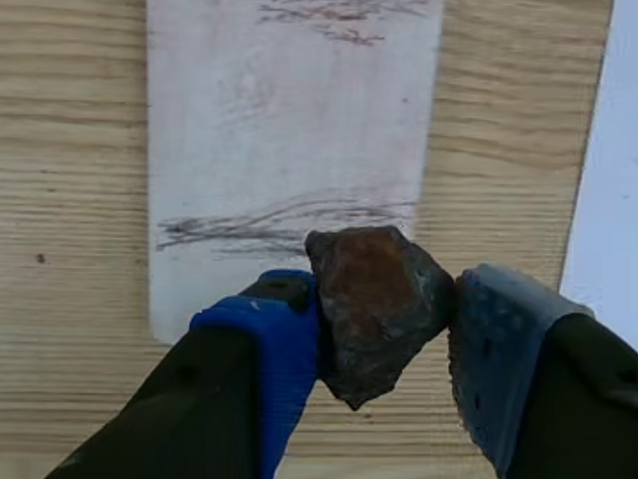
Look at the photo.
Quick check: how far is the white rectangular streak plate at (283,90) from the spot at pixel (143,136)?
Somewhere around 3.8 centimetres.
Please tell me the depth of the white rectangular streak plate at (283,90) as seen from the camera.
It's 15.8 centimetres away.
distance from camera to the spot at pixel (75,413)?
The depth is 19.2 centimetres.
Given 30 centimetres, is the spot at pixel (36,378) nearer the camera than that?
yes
